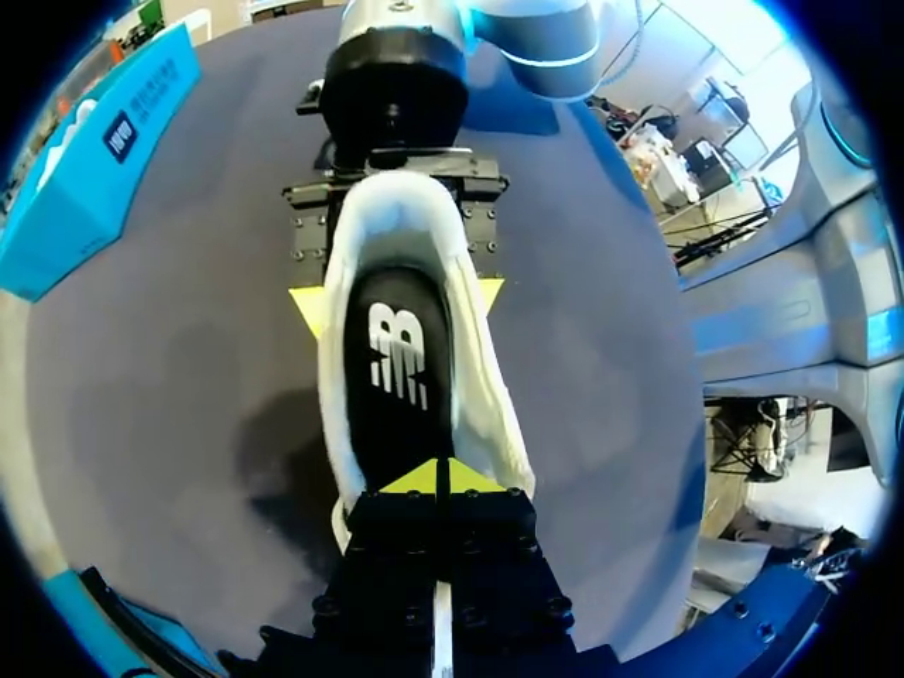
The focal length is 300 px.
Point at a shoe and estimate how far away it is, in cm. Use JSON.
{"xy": [413, 391], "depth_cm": 15.8}
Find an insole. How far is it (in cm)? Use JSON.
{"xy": [397, 325], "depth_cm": 16.0}
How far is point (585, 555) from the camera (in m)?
0.20
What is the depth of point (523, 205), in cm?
24.7
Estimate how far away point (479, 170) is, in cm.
14.5
